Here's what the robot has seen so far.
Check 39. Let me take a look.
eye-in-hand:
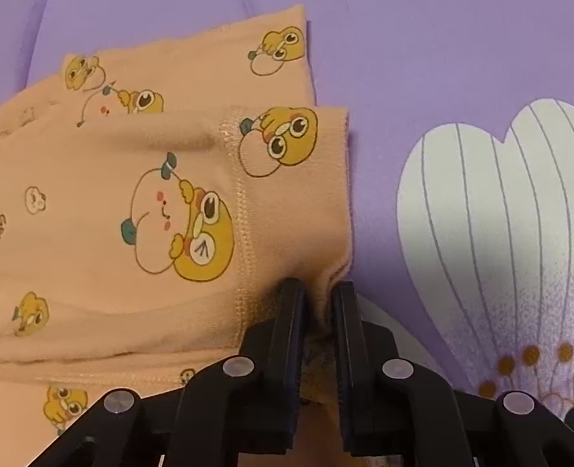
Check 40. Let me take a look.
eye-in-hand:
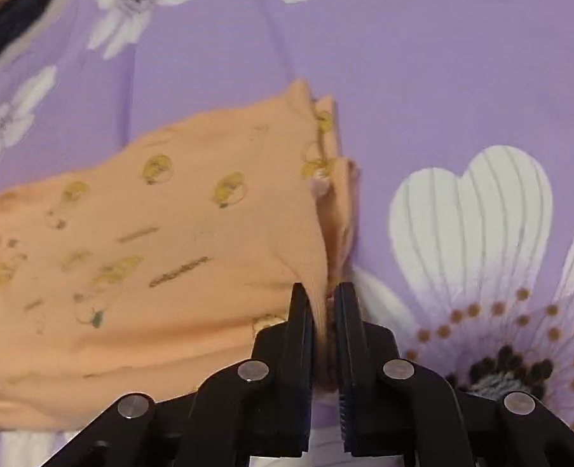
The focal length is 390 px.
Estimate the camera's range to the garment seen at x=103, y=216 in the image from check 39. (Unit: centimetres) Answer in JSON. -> {"value_cm": 14.2}
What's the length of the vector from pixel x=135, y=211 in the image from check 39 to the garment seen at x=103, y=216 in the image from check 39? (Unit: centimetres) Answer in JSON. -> {"value_cm": 1.5}
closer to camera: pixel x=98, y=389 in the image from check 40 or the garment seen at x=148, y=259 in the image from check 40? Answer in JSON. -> {"value": "pixel x=98, y=389 in the image from check 40"}
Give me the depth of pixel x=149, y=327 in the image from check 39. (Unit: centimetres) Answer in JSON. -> {"value_cm": 12.3}
